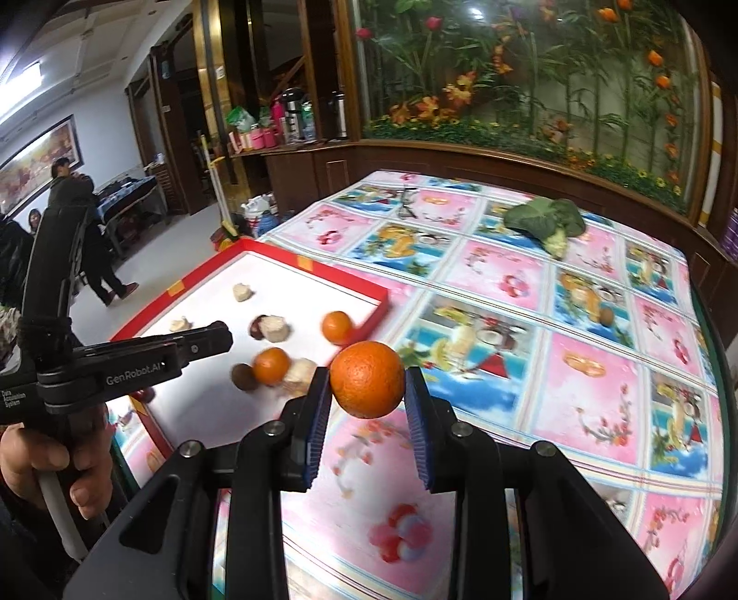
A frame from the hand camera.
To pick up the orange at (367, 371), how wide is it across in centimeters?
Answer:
3.0
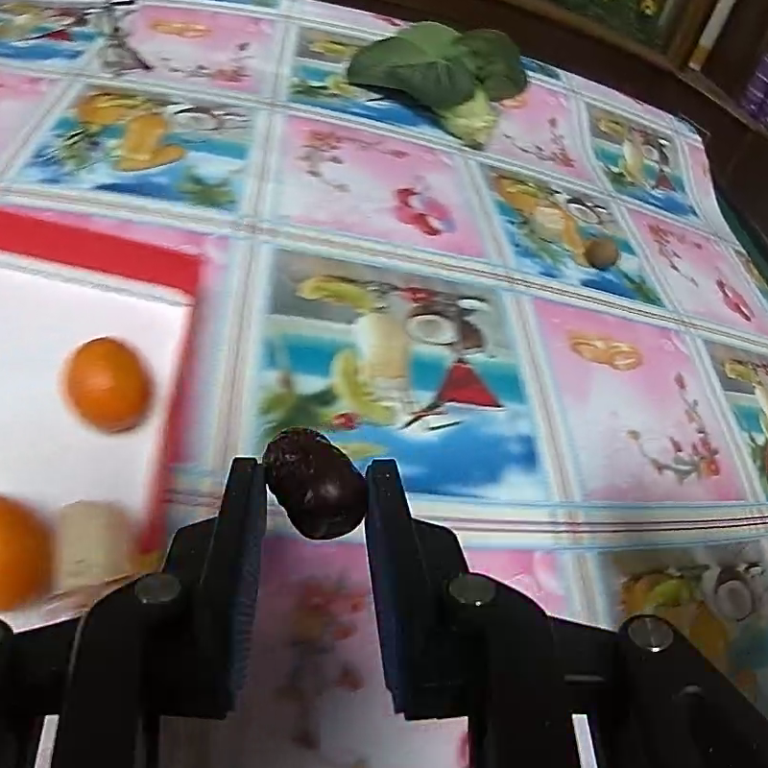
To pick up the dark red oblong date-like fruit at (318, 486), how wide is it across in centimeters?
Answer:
1.7
